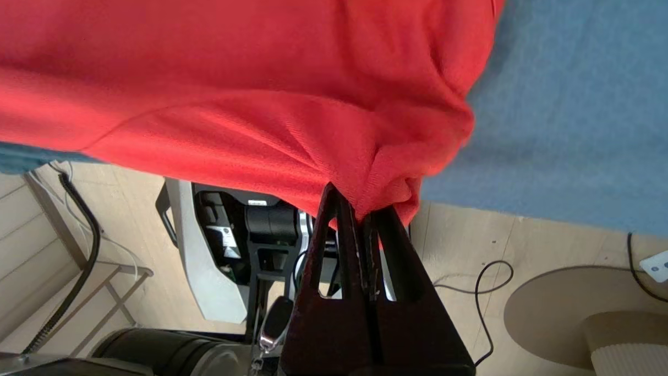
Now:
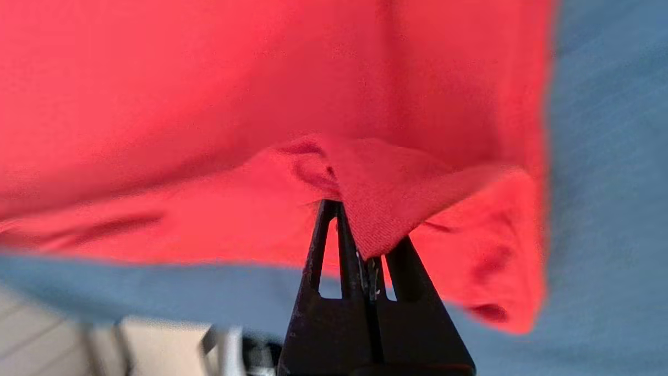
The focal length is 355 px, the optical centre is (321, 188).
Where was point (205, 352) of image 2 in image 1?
[163, 211]
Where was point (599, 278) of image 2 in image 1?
[572, 38]
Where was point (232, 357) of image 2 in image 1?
[189, 214]
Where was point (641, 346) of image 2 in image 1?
[599, 134]
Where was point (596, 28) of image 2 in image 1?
out of view
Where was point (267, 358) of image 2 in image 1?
[222, 216]
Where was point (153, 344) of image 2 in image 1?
[118, 210]
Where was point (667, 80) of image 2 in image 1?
out of view
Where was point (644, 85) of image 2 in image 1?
out of view
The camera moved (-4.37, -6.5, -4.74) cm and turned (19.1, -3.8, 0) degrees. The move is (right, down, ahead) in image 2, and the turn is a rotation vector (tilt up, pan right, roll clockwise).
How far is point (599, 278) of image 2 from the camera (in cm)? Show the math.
Match in image 1: (572, 38)
Lens distortion: small
Corrected for the turn = (572, 38) rotated by (-19.1, 3.8, 0) degrees = (587, 161)
Parallax in y = 161 - 278 = -117 px
Pixels from centre = 161 - 188 = -27 px
Depth = (focal length × move down - pixels from centre × move ahead) / parallax = (355 × (-6.5) - (-27) × (-4.74)) / (-117) = (-2307.5 - 127.98) / (-117) = -2435.48 / (-117) = 20.8 cm
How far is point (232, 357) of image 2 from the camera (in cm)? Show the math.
Match in image 1: (189, 214)
Lens distortion: small
Corrected for the turn = (189, 214) rotated by (-19.1, 3.8, 0) degrees = (206, 339)
Parallax in x = 206 - 232 = -26 px
Pixels from centre = 206 - 321 = -115 px
Depth = (focal length × move right - pixels from centre × move ahead) / parallax = (355 × (-4.37) - (-115) × (-4.74)) / (-26) = (-1551.35 - 545.1) / (-26) = -2096.45 / (-26) = 80.6 cm
